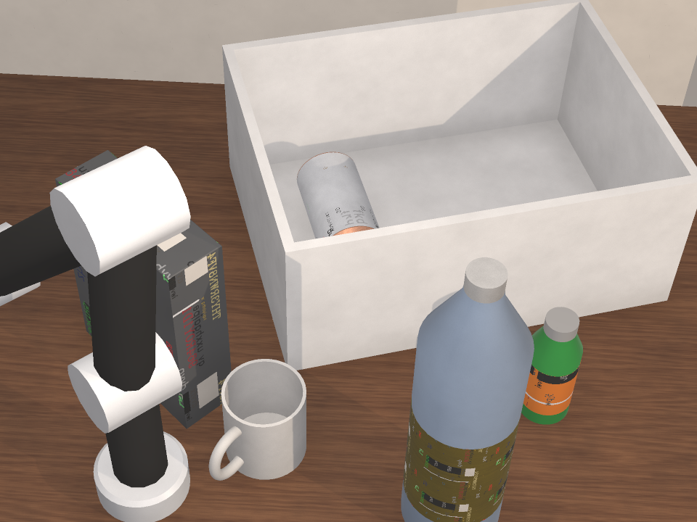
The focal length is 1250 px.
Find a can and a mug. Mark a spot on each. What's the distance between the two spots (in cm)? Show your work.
Can: at (335, 196), depth ≈ 127.8 cm
Mug: at (261, 404), depth ≈ 116.0 cm
Gap in the image plane ≈ 21.1 cm
Depth gap = 127.8 − 116.0 = 11.8 cm
Straight-line distance = √(gap in the image plane² + depth gap²) = √(21.1² + 11.8²) = 24.2 cm
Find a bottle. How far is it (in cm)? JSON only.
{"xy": [553, 367], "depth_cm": 111.0}
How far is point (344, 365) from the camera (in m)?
1.22
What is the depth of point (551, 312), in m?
1.10
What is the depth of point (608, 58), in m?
1.30
